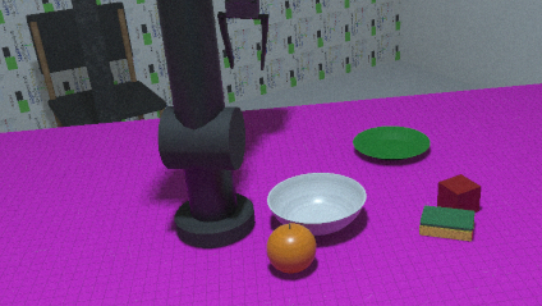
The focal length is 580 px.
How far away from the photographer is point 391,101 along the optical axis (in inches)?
59.11

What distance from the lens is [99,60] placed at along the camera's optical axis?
2.146m

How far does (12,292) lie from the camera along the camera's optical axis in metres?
0.928

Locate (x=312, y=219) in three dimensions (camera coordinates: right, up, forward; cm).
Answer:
(7.4, -11.7, 102.3)

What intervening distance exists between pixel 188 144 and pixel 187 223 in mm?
150

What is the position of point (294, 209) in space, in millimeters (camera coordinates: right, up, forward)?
(44, -101, 1047)

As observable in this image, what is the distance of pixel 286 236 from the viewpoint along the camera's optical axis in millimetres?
871

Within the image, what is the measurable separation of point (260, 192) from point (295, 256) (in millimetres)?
287

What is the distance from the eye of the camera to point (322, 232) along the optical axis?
94.6 cm

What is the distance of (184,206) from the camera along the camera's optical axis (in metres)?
1.041

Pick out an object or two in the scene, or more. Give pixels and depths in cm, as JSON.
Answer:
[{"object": "bowl", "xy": [317, 201], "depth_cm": 106.2}, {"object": "plate", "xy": [391, 142], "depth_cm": 127.3}, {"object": "sponge", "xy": [446, 223], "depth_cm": 93.3}]

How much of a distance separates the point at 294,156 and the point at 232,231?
1.085 feet

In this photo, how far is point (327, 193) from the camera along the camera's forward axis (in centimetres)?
106.4

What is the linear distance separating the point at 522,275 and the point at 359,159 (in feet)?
1.516

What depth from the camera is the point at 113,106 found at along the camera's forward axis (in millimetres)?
2223
